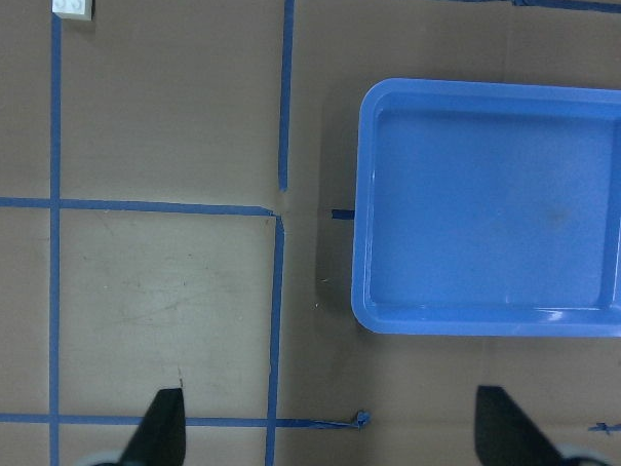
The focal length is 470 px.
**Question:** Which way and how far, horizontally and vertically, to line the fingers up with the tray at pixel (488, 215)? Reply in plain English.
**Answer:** 20.1 cm to the right and 2.6 cm up.

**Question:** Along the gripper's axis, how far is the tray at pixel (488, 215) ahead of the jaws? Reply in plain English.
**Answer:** About 37.1 cm, forward only.

